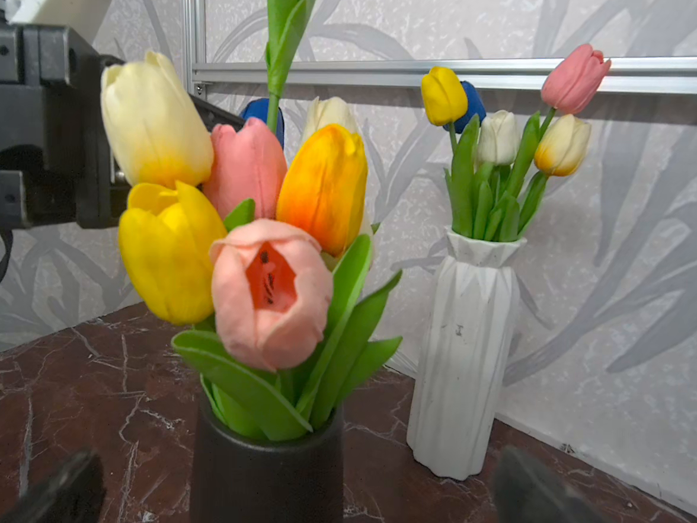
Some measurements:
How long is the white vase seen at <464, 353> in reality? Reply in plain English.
That's around 24.0 cm.
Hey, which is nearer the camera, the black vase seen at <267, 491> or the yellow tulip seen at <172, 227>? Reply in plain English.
Closer: the yellow tulip
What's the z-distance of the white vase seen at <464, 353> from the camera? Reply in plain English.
That's 37.7 cm.
